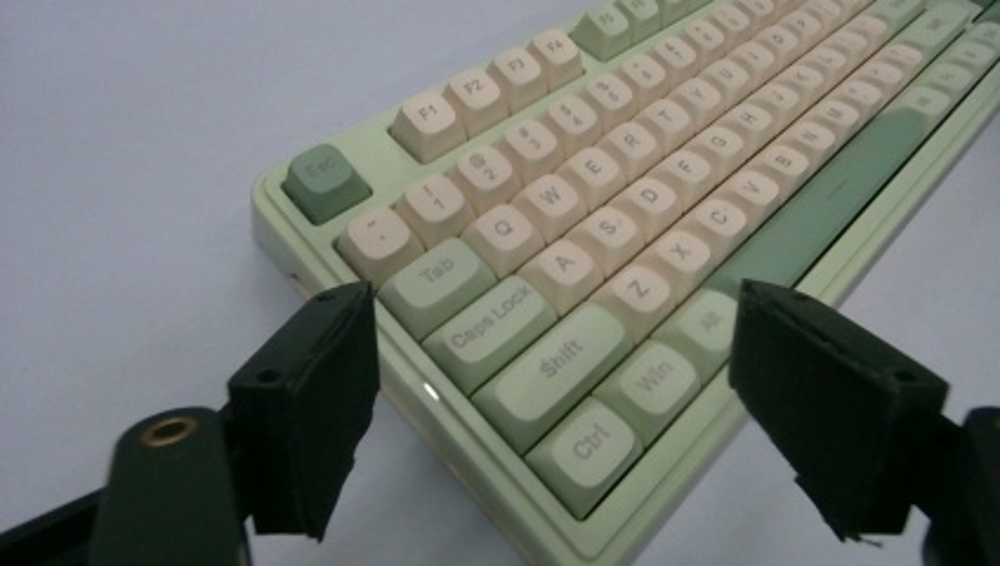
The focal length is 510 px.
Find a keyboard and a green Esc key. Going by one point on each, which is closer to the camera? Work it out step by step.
Keyboard: pixel (696, 147), depth ≈ 16.9 cm
Green Esc key: pixel (324, 185), depth ≈ 14.1 cm
Depths: 14.1 < 16.9
Answer: green Esc key
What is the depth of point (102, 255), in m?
0.170
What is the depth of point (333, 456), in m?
0.075
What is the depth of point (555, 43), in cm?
18.2
